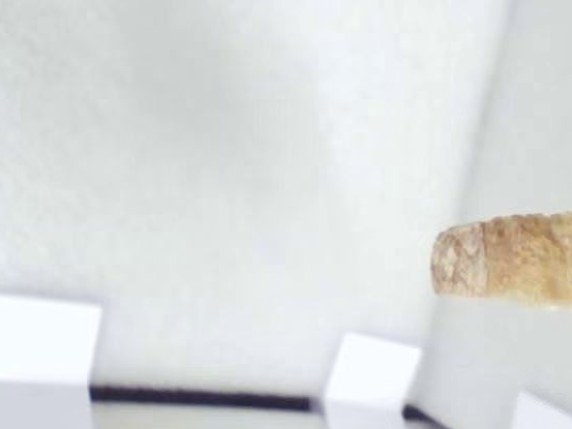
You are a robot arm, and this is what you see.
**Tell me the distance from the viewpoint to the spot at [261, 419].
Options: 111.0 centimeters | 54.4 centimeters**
54.4 centimeters

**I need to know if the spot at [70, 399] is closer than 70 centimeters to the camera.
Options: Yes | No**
Yes

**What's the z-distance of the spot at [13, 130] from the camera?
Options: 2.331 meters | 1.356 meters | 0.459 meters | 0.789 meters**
0.459 meters

